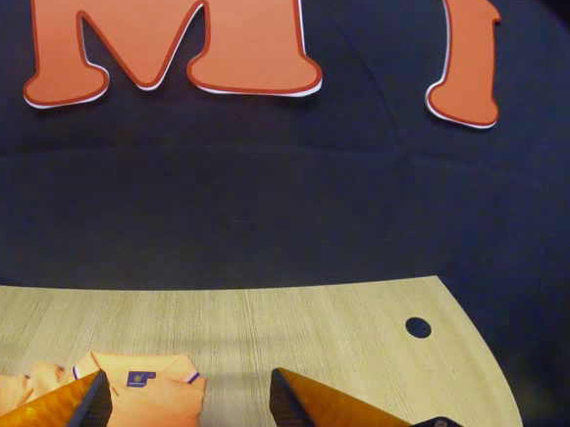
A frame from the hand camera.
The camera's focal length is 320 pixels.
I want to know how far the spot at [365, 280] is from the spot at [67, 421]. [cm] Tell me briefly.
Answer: Measured point to point, the spot at [365, 280] and the spot at [67, 421] are 58.4 centimeters apart.
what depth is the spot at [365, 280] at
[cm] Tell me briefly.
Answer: The spot at [365, 280] sits 59.8 centimeters from the camera.
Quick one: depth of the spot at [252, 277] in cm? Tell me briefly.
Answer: The camera sees the spot at [252, 277] at a depth of 53.6 centimeters.
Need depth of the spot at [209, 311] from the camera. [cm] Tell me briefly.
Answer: The spot at [209, 311] appears at a camera distance of 48.8 centimeters.
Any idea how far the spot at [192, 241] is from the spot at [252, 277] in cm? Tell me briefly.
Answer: Measured in 3D, the distance from the spot at [192, 241] to the spot at [252, 277] is 13.8 centimeters.
